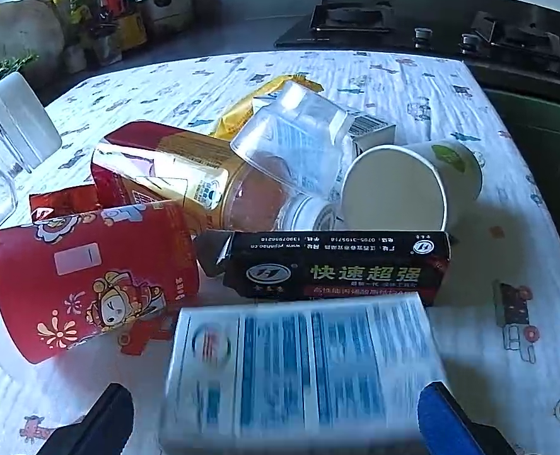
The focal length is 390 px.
Measured in 3D, the distance from the point at (237, 9) to the point at (10, 341) is 124.8 centimetres.
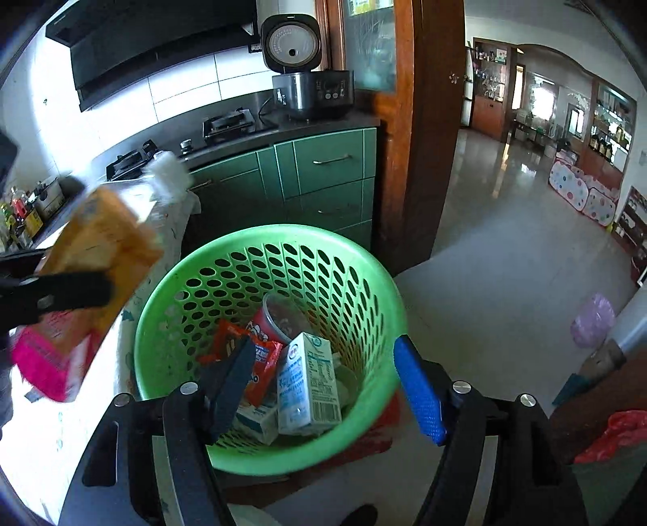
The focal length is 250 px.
Measured in 3D, the distance from the point at (451, 325) to the point at (323, 281) is 93.6 centimetres.
